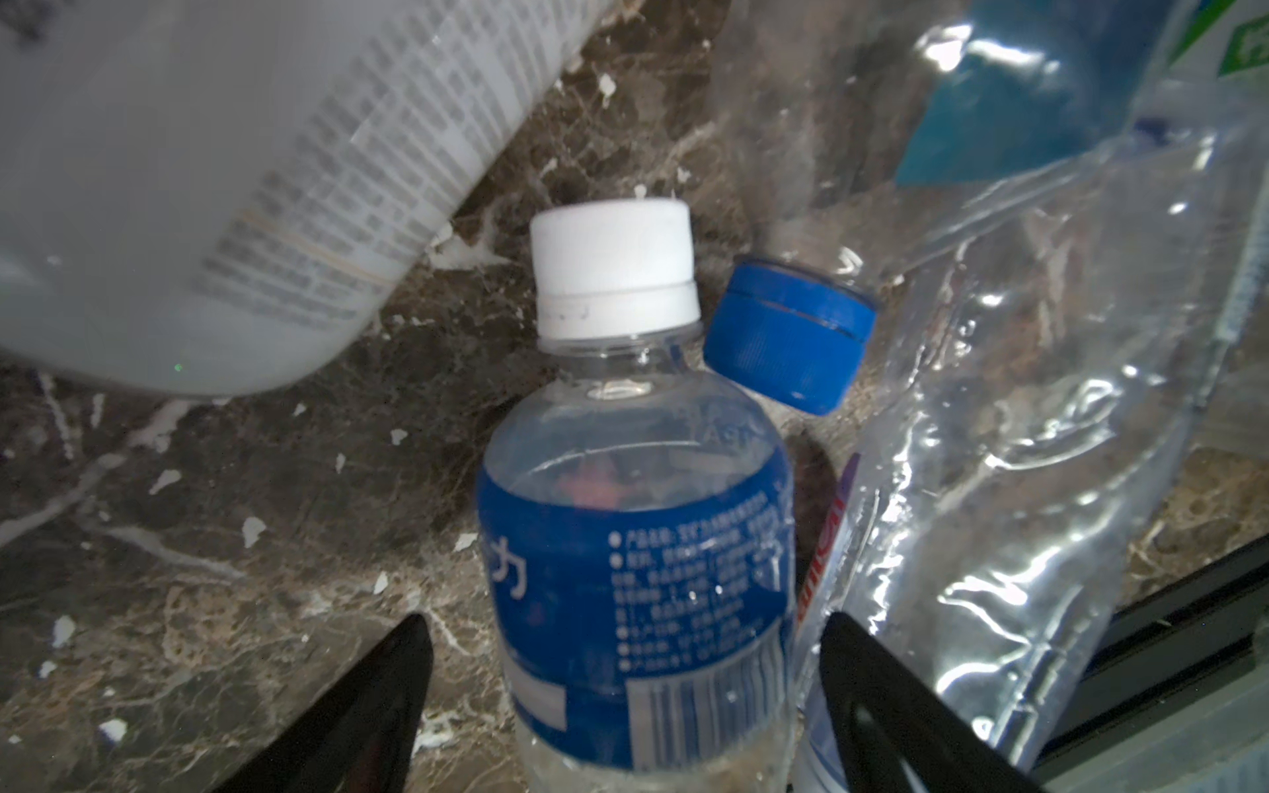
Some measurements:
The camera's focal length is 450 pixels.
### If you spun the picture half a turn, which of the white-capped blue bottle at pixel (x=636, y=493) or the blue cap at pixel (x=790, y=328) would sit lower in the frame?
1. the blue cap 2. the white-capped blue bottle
1

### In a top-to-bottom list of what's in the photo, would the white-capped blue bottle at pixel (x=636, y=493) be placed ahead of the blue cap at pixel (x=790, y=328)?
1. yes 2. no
2

